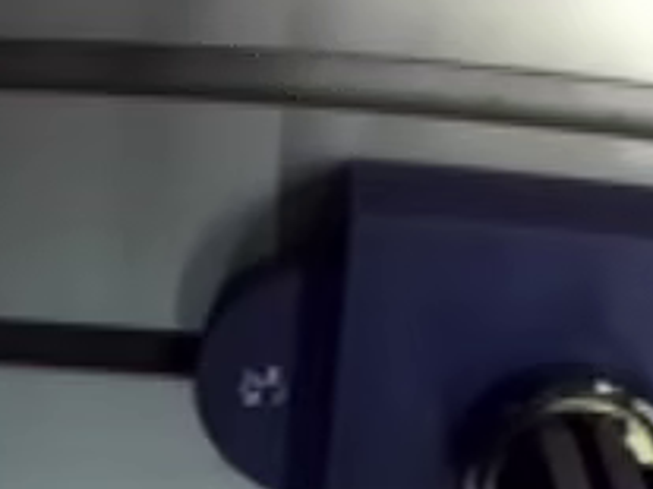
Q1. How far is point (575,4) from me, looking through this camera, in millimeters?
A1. The camera is 184 millimeters from point (575,4).

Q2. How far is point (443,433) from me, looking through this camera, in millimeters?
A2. The camera is 185 millimeters from point (443,433).

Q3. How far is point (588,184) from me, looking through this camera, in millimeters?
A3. The camera is 193 millimeters from point (588,184).

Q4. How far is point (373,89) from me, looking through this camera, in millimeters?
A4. The camera is 195 millimeters from point (373,89).

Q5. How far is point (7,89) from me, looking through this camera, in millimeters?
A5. The camera is 190 millimeters from point (7,89).

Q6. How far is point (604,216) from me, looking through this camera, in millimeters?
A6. The camera is 181 millimeters from point (604,216).

